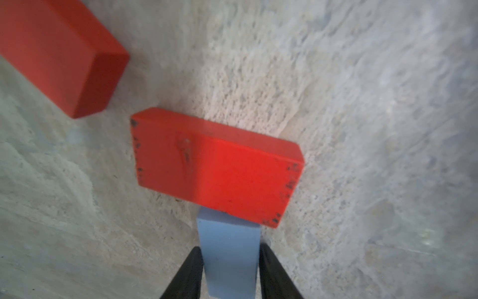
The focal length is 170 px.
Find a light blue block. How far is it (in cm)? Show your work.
Position in the image: (229, 258)
Endpoints: (201, 252), (259, 256)
Apparent span = sqrt((259 - 201)**2 + (256 - 252)**2) = 58 px
True span ~ 2.8 cm
Distance from the camera = focal length * true span / apparent span = 170 * 2.8 / 58 = 8.2 cm
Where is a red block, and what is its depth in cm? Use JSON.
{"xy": [214, 168], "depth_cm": 5.8}
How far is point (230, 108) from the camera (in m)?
0.060
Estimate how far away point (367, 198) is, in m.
0.066
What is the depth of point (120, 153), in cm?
7.9
